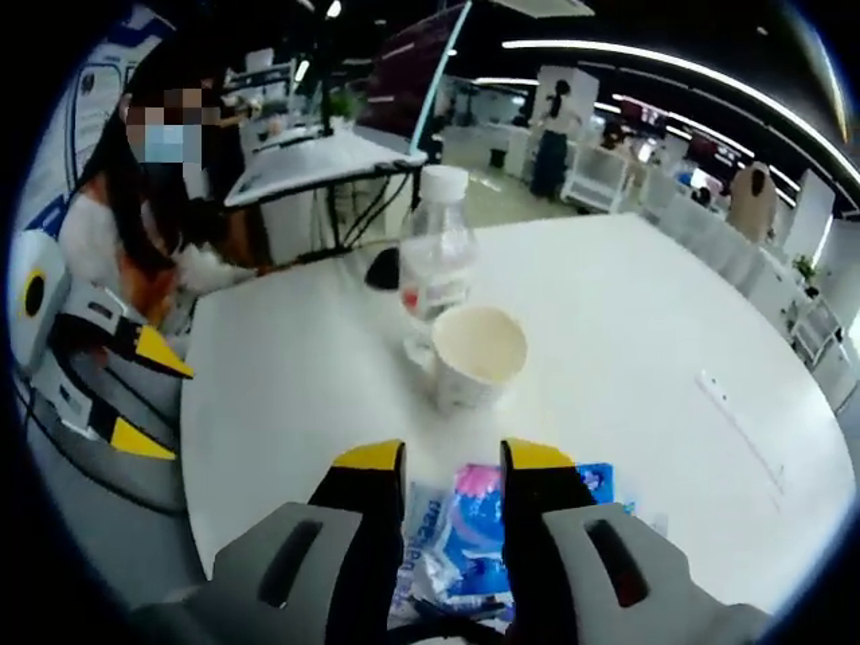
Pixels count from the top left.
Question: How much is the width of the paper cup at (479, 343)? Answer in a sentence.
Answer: I'd put it at 0.06 metres.

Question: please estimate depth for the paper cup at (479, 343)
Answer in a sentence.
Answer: I'd say 0.20 metres.

